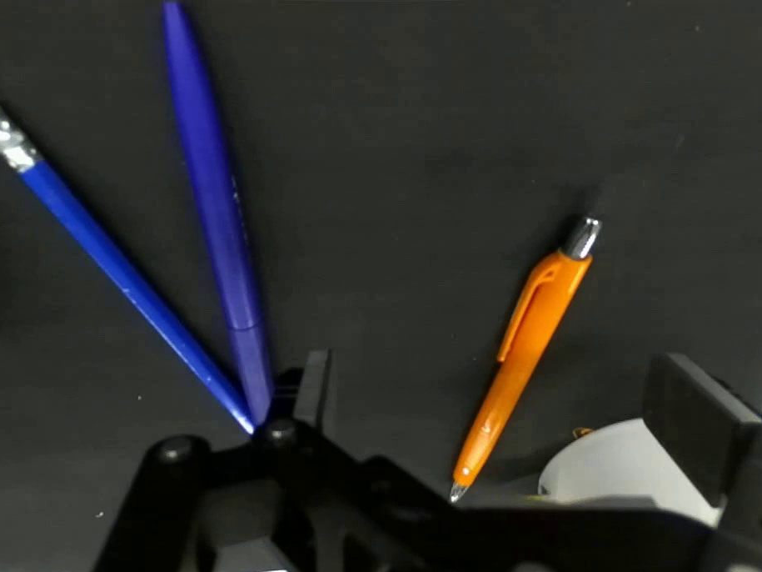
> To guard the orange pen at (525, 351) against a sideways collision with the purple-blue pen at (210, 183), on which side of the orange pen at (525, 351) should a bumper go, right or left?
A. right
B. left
B. left
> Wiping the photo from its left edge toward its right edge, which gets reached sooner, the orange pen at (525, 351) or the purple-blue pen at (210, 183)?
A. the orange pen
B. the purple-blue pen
B. the purple-blue pen
